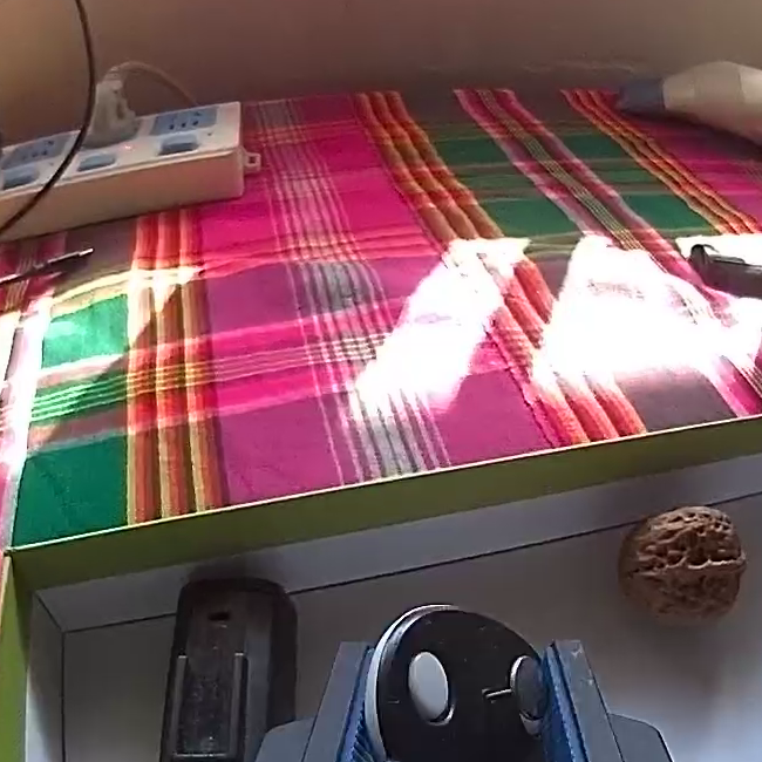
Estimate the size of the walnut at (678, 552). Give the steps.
Physical size: about 2.7 cm
Edges: (670, 510), (693, 621)
Size in pixels = sqrt((693 - 670)^2 + (621 - 510)^2) = 113 px
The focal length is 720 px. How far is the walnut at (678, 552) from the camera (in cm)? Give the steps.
Distance from the camera = focal length * physical size / size in pixels = 720 * 2.7 / 113 = 17.2 cm
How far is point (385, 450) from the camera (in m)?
0.211
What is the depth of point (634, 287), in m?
0.278
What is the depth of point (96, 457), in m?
0.202
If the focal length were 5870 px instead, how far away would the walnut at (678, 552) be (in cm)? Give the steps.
Distance from the camera = focal length * physical size / size in pixels = 5870 * 2.7 / 113 = 140.3 cm
